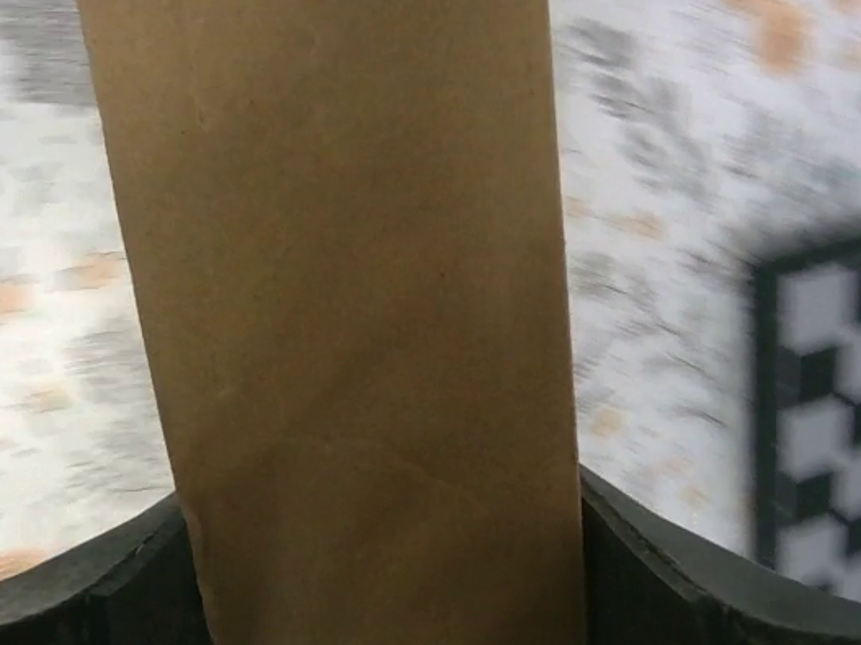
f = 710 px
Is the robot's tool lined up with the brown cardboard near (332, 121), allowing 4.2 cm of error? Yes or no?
no
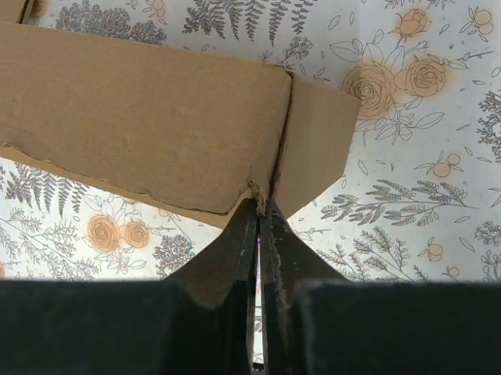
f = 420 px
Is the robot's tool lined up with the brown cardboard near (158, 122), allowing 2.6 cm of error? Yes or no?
no
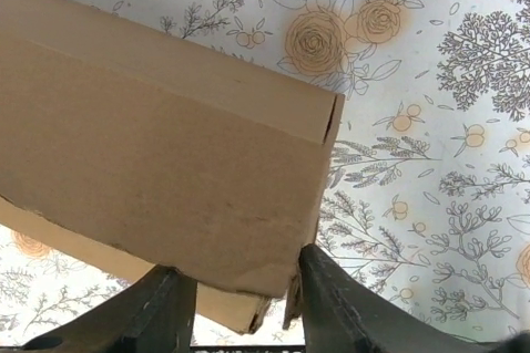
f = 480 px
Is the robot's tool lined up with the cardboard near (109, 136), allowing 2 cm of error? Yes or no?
no
